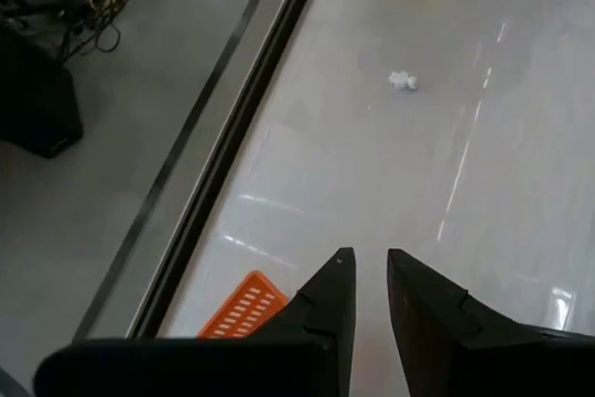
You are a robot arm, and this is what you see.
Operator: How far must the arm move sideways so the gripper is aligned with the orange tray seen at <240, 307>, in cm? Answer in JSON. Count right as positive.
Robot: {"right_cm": -10.1}
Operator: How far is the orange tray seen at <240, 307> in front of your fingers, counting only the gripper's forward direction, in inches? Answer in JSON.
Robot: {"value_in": 7.0}
